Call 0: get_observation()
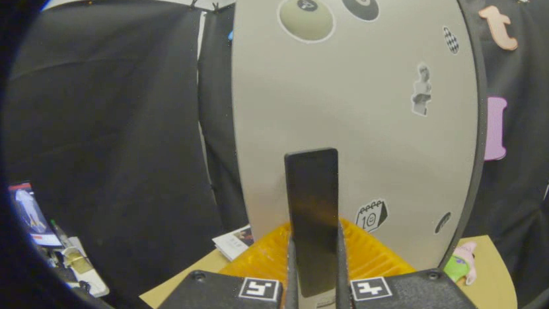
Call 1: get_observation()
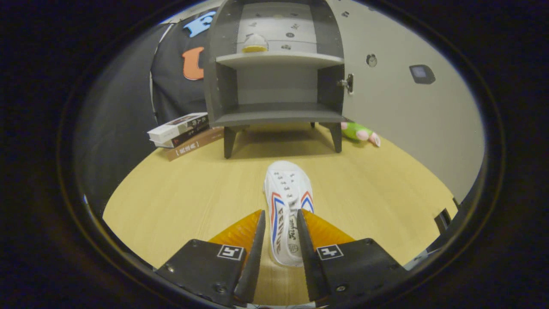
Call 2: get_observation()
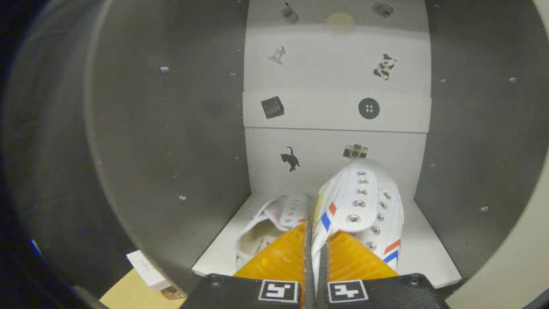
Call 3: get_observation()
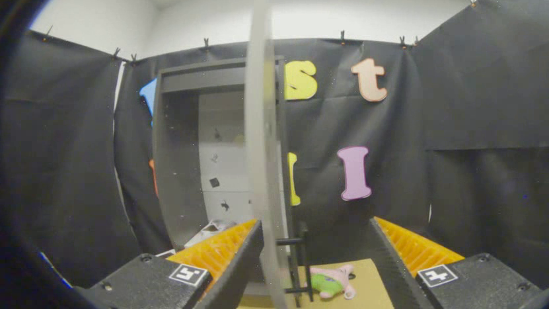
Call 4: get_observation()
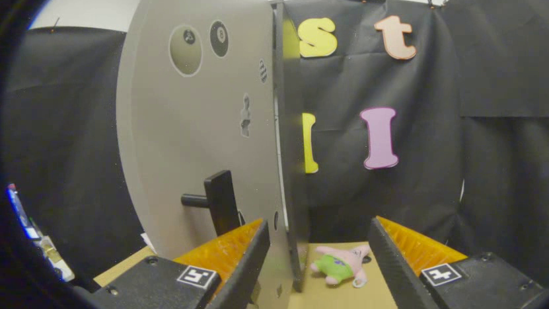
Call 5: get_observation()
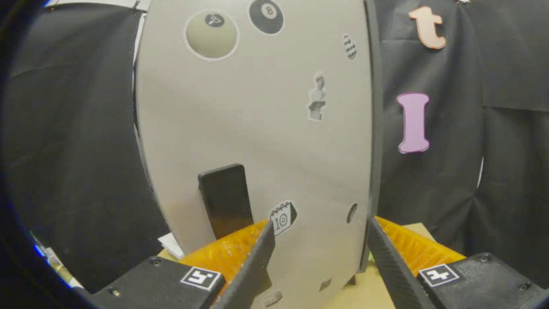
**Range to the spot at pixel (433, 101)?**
About 0.752 m.

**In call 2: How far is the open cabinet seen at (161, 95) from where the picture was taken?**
About 0.209 m.

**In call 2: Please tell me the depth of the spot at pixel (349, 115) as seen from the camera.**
About 0.382 m.

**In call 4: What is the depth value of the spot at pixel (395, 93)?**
About 0.809 m.

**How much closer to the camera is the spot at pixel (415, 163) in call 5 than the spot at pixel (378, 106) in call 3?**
0.161 m.

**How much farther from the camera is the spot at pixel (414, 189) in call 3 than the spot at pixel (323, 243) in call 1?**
0.900 m.

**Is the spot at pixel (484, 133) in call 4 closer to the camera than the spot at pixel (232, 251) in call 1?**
Nope.

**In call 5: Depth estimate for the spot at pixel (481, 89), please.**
About 0.631 m.

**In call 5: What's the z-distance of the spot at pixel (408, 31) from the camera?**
About 0.688 m.

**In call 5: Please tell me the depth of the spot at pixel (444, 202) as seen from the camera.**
About 0.837 m.

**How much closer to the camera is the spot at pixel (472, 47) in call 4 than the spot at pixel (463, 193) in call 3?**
0.195 m.

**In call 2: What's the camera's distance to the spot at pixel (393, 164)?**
About 0.391 m.

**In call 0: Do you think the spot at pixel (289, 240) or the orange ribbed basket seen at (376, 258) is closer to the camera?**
The orange ribbed basket seen at (376, 258).

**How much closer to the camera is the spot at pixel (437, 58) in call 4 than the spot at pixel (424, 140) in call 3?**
0.263 m.

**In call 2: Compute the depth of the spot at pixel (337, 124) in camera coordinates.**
About 0.393 m.

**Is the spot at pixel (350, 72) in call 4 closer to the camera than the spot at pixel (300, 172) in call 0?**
Nope.

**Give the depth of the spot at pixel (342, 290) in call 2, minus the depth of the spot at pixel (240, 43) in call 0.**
-0.038 m.

